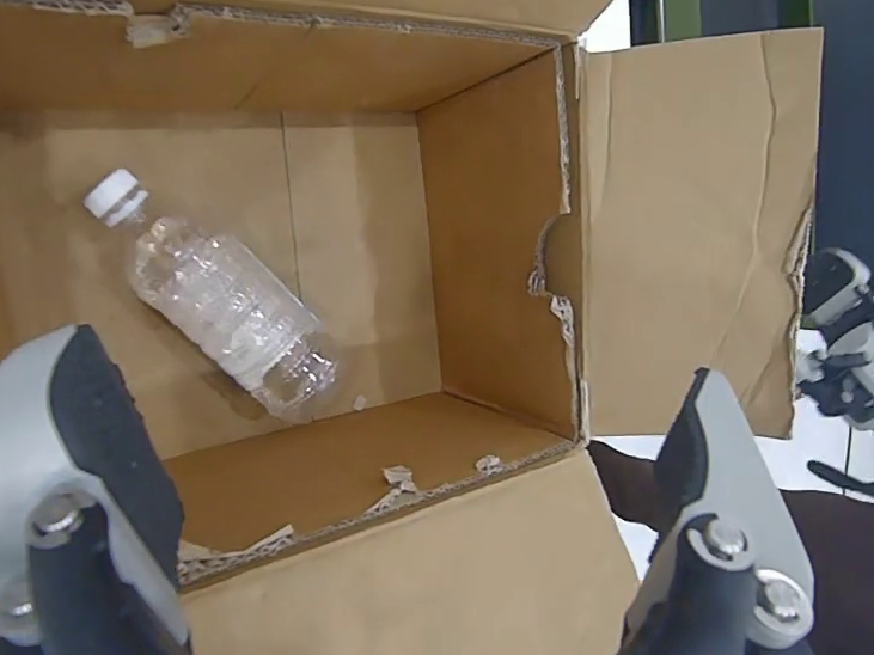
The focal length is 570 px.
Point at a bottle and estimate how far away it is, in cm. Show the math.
Pixel: (218, 310)
Edge pixels: (94, 186), (330, 394)
Span in the image = sqrt((330 - 94)^2 + (394 - 186)^2) = 315 px
Actual span: about 20.5 cm
Distance from the camera = focal length * actual span / span in the image = 570 * 20.5 / 315 = 37.1 cm
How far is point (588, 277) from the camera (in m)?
0.33
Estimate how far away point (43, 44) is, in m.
0.23
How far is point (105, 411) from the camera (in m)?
0.10
